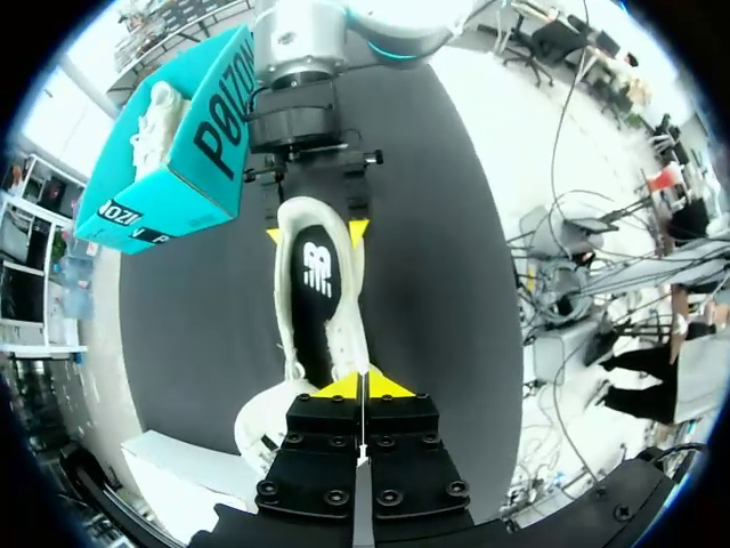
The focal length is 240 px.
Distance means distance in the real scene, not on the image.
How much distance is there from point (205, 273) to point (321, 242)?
18.9cm

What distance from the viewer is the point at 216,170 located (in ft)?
0.795

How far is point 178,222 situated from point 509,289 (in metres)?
0.473

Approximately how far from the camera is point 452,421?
0.872ft

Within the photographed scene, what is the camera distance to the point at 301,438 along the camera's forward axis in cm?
6.6

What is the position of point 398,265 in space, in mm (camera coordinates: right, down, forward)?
(41, -18, 295)

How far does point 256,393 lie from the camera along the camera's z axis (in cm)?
27.4

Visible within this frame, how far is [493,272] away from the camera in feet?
0.964

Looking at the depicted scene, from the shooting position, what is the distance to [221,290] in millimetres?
292

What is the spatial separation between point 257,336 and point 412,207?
265 mm

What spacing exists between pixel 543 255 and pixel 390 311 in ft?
3.015

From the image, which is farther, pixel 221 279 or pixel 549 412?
pixel 549 412

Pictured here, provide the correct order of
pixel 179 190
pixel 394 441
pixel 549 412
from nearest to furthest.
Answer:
1. pixel 394 441
2. pixel 179 190
3. pixel 549 412

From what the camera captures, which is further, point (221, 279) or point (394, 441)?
point (221, 279)

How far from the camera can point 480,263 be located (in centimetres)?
29.6

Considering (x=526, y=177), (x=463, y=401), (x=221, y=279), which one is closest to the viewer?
(x=463, y=401)

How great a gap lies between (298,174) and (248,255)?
0.443 feet

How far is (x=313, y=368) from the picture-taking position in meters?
0.271

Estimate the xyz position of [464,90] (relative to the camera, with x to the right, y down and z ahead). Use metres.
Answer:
(0.735, -1.397, 1.257)

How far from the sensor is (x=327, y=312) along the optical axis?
0.266 metres

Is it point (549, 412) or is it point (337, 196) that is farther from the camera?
point (549, 412)

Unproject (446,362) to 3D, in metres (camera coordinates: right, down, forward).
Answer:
(0.102, 0.103, 0.278)

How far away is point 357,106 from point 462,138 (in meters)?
0.185
